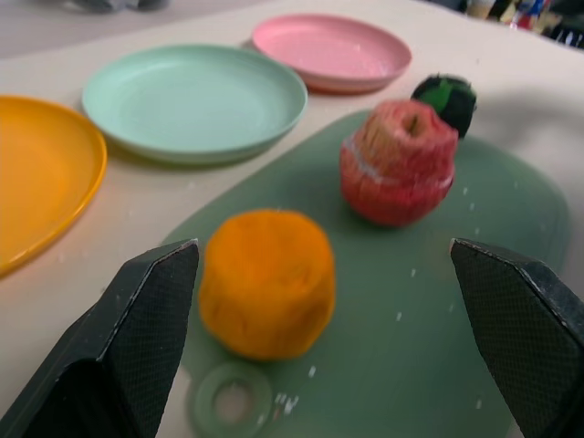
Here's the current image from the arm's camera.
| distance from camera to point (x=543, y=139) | 0.359 m |
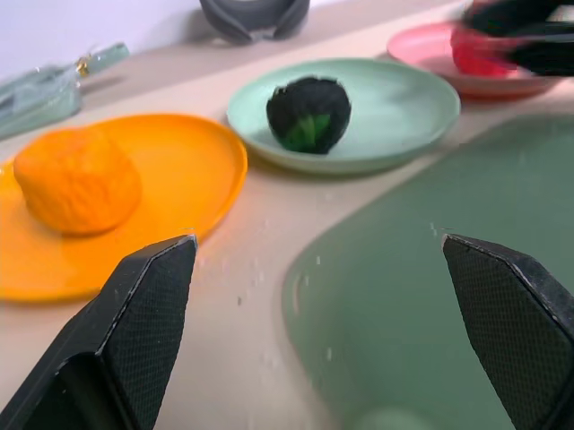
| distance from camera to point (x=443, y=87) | 0.301 m |
